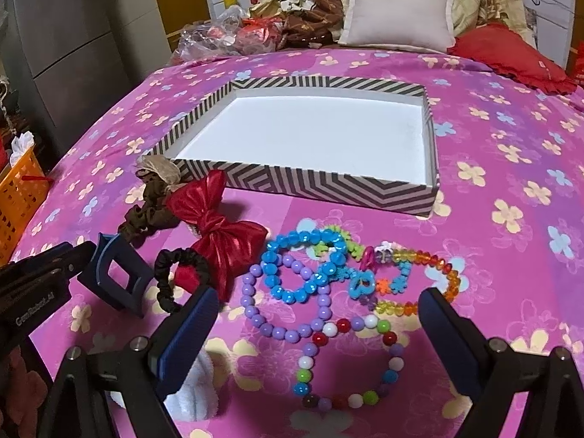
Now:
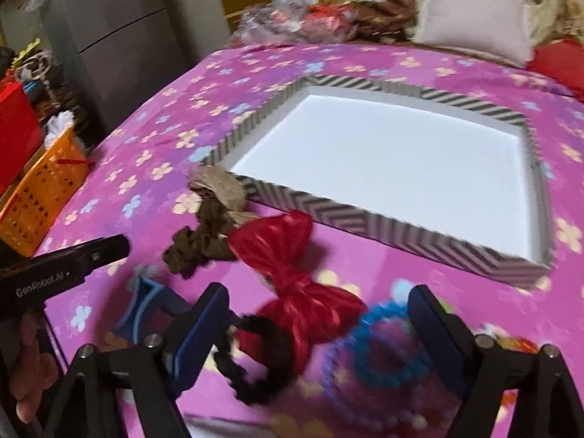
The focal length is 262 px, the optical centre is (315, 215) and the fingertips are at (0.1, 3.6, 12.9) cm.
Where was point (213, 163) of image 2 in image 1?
[155, 154]
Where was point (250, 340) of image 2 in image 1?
[182, 275]
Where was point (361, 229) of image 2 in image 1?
[268, 185]
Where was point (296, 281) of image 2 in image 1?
[216, 223]
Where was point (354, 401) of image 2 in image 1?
[271, 317]
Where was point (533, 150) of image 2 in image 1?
[428, 111]
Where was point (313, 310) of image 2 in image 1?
[229, 242]
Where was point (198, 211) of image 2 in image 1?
[144, 192]
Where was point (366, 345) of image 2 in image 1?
[274, 267]
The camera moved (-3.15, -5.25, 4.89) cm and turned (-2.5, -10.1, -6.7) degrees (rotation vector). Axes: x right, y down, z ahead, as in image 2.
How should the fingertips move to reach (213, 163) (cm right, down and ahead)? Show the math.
Same point in image 1: (155, 154)
Lens distortion: too large to triangulate
Estimated depth ≈ 26.7 cm
Right of the camera ≈ -11.2 cm
Down from the camera ≈ -5.7 cm
From the fingertips = (right, down, depth) - fingertips = (-11.2, -5.7, 26.7) - (0.1, 3.6, 12.9) = (-11.3, -9.3, 13.8) cm
If I closed now, would that point be between the fingertips? no
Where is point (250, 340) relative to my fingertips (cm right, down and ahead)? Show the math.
Same point in image 1: (182, 275)
Lens distortion: too large to triangulate
Estimated depth ≈ 14.5 cm
Right of the camera ≈ -4.0 cm
Down from the camera ≈ 7.7 cm
From the fingertips = (right, down, depth) - fingertips = (-4.0, 7.7, 14.5) - (0.1, 3.6, 12.9) = (-4.1, 4.1, 1.6) cm
If I closed now, would that point be between the fingertips? no
